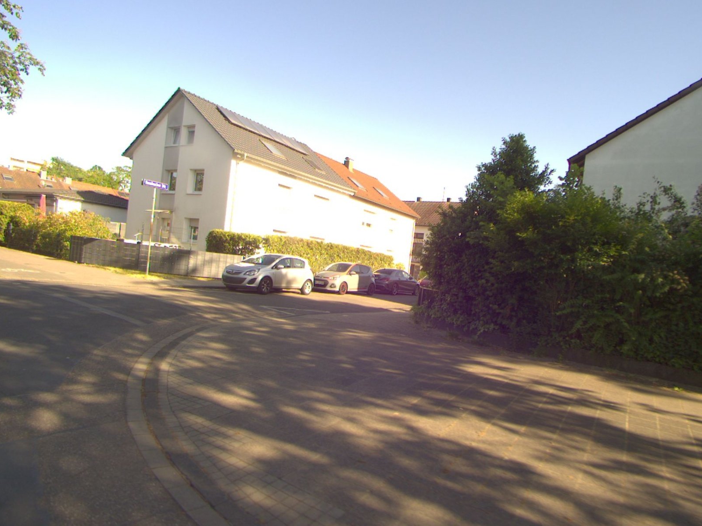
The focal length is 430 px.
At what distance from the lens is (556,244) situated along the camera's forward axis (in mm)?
7496

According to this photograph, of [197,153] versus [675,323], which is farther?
[197,153]

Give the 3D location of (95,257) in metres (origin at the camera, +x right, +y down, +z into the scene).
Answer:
(-10.23, -0.20, 18.16)

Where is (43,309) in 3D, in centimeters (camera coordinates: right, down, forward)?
(-547, 80, 811)

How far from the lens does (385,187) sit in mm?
43754

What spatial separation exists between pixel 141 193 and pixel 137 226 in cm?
207

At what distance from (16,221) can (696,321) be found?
2744 centimetres

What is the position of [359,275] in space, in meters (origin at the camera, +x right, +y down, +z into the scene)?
(0.43, 0.59, 20.50)

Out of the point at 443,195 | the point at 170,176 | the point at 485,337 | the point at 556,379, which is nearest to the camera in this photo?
the point at 556,379

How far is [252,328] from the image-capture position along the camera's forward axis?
8.94m

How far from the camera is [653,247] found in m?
7.12

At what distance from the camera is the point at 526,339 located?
812cm

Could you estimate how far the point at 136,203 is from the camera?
29410 millimetres

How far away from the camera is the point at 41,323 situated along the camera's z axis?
22.8 feet

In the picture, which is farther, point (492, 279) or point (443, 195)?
point (443, 195)

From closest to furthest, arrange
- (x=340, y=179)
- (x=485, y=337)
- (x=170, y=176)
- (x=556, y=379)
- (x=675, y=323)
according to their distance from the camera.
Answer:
(x=556, y=379) < (x=675, y=323) < (x=485, y=337) < (x=170, y=176) < (x=340, y=179)

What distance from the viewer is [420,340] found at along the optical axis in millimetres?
8776

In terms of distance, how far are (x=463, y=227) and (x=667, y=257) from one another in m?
4.04

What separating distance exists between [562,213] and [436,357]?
11.0 ft

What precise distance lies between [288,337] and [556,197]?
20.7ft

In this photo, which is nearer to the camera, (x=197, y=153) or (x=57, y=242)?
(x=57, y=242)

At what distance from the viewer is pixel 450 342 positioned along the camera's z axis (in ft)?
28.9

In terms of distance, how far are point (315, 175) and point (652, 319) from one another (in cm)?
2479
